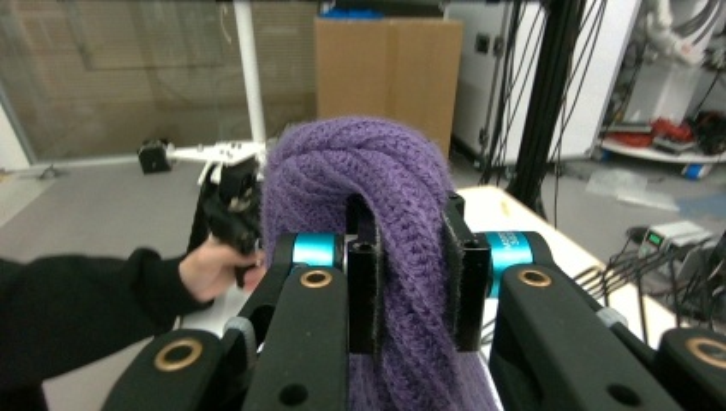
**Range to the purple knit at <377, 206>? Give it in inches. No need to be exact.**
4in

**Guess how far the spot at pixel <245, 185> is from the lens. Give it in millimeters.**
389mm

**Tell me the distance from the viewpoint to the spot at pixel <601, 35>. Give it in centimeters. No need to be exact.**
199cm

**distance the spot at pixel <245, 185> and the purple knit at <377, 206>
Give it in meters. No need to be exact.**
0.32m

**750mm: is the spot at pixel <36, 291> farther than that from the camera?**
No

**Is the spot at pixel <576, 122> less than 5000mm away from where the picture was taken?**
Yes

